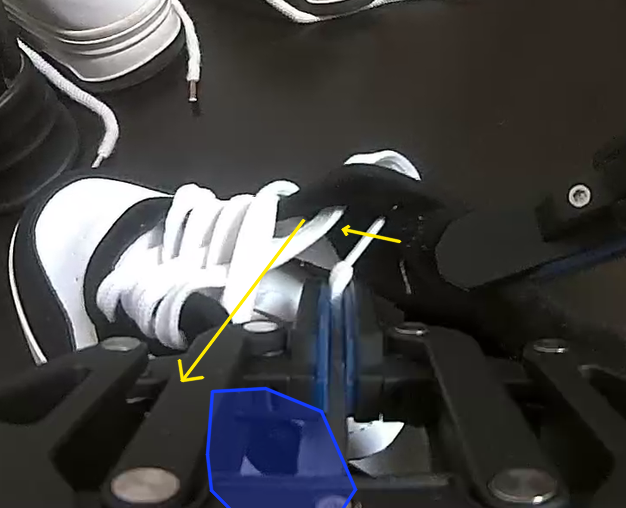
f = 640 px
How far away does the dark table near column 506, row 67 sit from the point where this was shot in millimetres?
~391 mm
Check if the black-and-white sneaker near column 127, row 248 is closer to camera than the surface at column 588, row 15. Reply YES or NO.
YES
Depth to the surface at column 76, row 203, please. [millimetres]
~246 mm
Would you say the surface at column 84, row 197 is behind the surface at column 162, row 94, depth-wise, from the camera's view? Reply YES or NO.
NO
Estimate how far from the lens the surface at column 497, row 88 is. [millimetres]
~382 mm
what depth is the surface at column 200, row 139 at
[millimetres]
~363 mm
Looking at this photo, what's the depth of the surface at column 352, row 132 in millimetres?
~366 mm
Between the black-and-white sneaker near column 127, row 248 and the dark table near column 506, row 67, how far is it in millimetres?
~285 mm
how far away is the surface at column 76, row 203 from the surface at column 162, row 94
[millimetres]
~155 mm
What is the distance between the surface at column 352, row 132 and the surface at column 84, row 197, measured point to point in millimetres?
~172 mm
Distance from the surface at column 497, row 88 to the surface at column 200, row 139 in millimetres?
~185 mm
